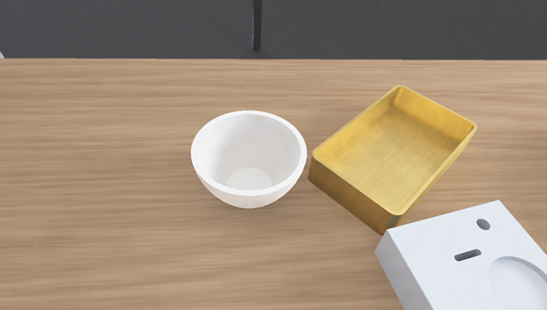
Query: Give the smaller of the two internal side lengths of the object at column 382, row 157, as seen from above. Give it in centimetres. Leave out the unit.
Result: 9
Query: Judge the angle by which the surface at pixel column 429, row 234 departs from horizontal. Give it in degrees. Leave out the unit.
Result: 0
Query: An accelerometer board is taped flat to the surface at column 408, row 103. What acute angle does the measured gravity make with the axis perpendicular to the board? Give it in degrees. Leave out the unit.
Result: 90
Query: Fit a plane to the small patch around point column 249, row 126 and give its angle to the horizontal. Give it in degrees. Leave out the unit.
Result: 74
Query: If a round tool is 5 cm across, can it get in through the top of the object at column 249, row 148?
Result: Yes.
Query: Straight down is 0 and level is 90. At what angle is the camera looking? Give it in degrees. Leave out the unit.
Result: 42
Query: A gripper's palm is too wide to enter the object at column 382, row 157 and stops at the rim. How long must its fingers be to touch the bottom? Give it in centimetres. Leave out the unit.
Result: 3
